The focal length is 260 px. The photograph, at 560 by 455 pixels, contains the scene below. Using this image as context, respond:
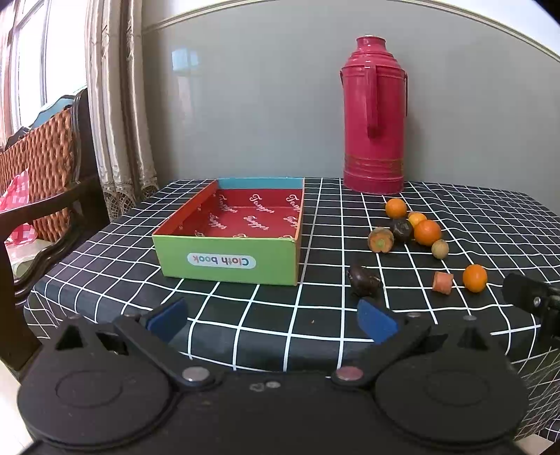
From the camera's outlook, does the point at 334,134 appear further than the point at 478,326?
Yes

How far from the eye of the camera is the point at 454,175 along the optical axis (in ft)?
1.940

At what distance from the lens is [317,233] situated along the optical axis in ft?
1.263

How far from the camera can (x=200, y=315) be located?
0.790ft

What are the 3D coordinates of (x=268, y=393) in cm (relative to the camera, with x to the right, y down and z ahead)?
(-0.1, 3.7, 5.4)

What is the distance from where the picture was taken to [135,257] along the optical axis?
34.3cm

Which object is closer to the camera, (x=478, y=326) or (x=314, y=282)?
(x=478, y=326)

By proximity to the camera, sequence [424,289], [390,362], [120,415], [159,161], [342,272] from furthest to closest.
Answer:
1. [159,161]
2. [342,272]
3. [424,289]
4. [390,362]
5. [120,415]

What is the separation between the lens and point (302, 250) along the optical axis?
0.344m

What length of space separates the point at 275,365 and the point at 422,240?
25.2cm

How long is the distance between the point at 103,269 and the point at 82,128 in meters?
0.630

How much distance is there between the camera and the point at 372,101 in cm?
41.9

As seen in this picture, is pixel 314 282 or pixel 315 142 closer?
pixel 314 282

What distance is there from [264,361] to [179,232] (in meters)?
0.209

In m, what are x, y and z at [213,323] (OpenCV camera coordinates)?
(-0.057, 0.081, 0.230)

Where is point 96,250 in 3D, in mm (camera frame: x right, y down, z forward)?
(-305, 22, 372)

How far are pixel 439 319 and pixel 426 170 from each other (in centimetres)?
54.4

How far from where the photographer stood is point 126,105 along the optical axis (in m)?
0.593

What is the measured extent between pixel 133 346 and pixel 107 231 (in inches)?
18.42

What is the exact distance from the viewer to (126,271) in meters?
0.313

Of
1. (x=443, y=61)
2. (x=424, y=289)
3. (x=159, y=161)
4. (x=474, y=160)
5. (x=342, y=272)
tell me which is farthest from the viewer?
(x=159, y=161)

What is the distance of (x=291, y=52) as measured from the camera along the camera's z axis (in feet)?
1.819

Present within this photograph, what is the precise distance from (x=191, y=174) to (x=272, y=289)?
60.0cm
